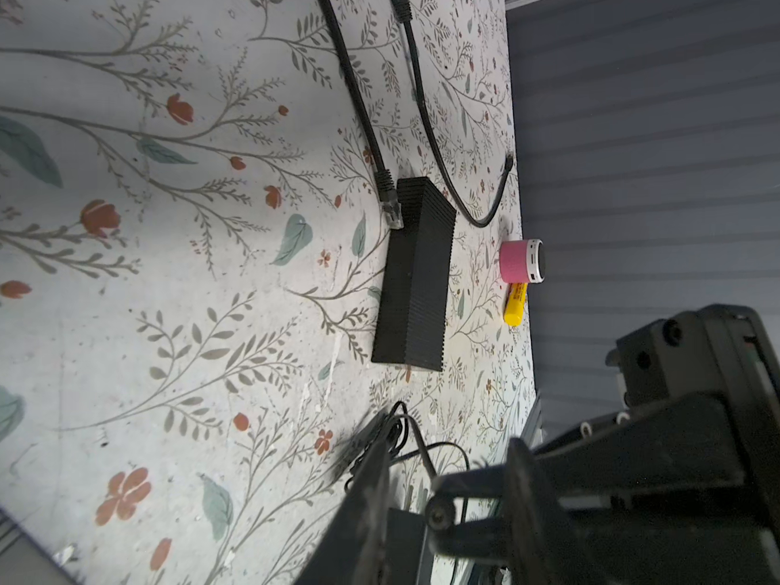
the small ribbed box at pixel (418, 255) left-right relation to gripper: left
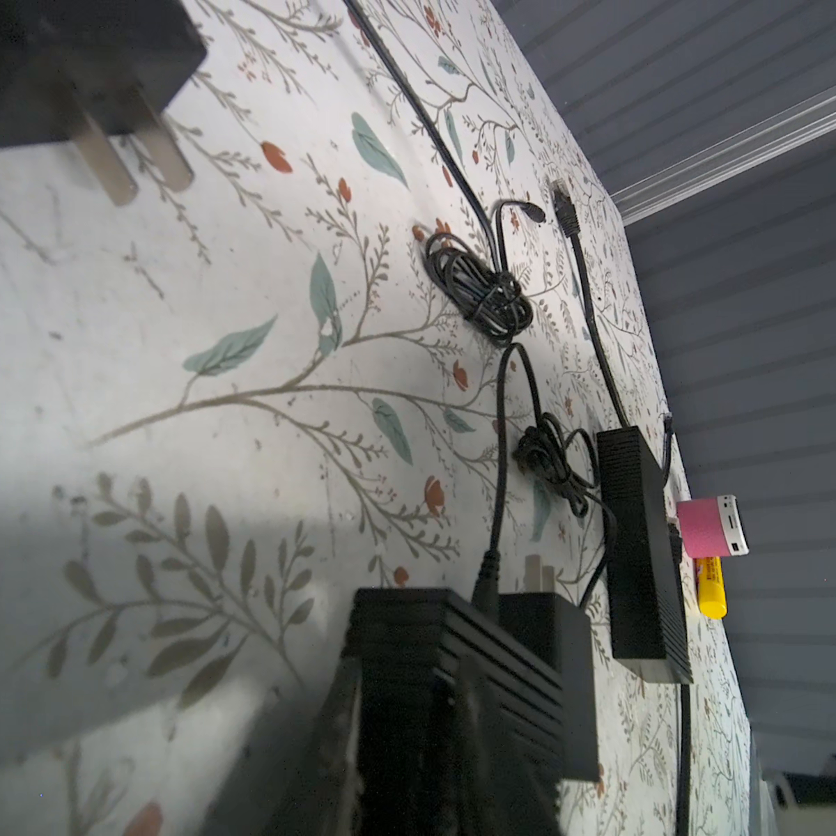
the black two-pronged adapter at pixel (32, 71) left-right relation to gripper: left
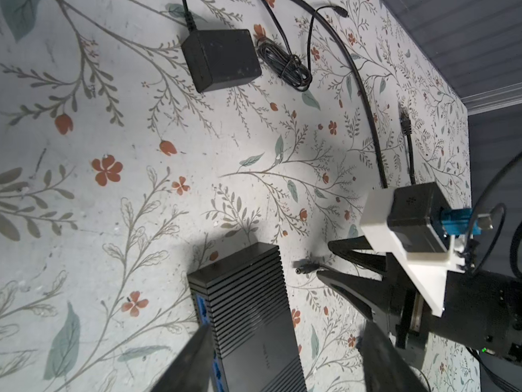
the adapter at pixel (221, 57) left-right relation to gripper: left
